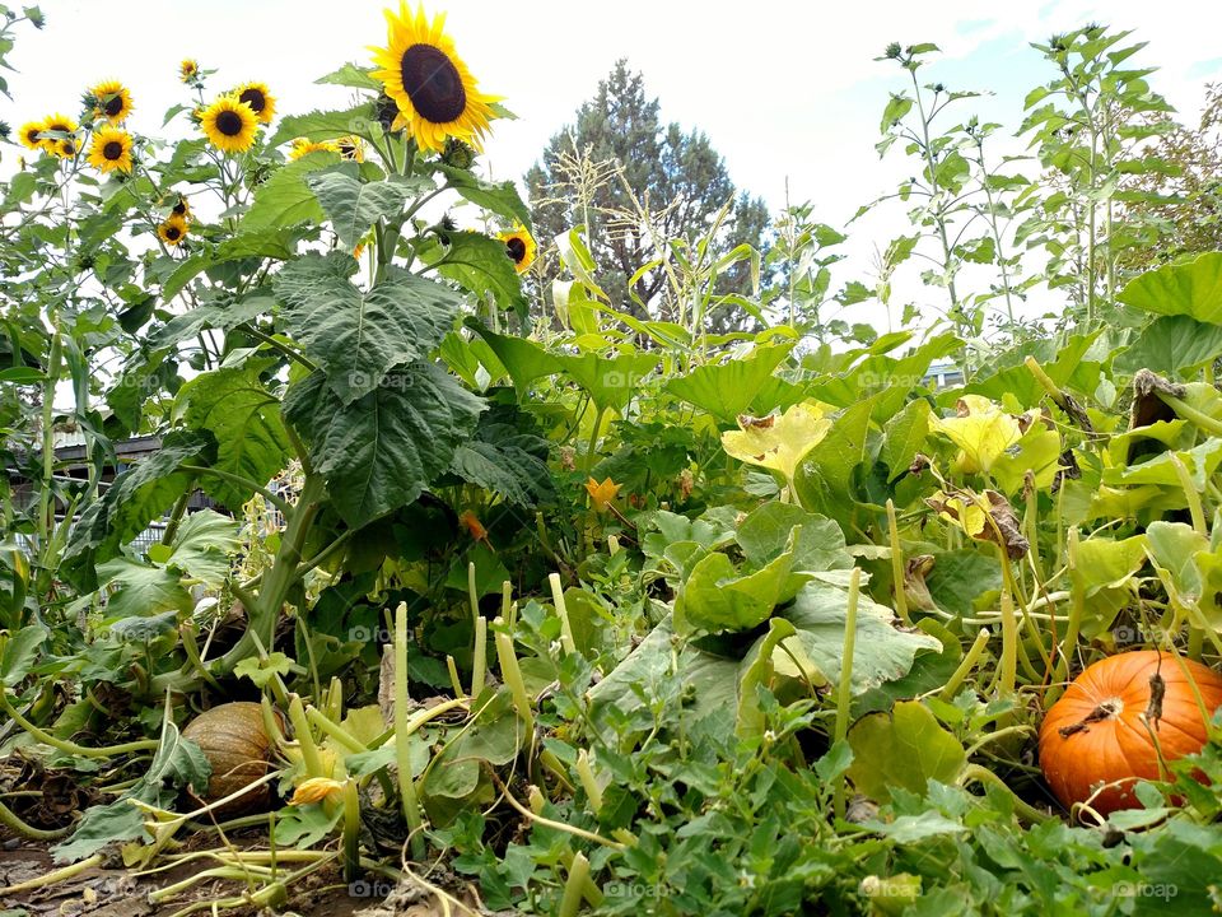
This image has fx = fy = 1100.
How far does the yellow flower @ column 778, row 438 lie from the point of view of this shot?

4.9ft

How far does the large green leaf @ column 383, row 437 lie from the point of view of this shot?

5.7ft

How far does the squash blossom @ column 982, row 432 lie from the point of view of this shot?

4.8ft

How far does the surface at column 437, row 49 lie from the point of view of this shot?

6.8ft

How far does the surface at column 169, row 655 lie from the point of view of this shot?

6.9ft

How far does the surface at column 908, row 773 lie from the point of view of this shot?

3.9ft

I'd like to know the distance between the surface at column 437, row 49 and the yellow flower @ column 778, row 438.

3.6ft

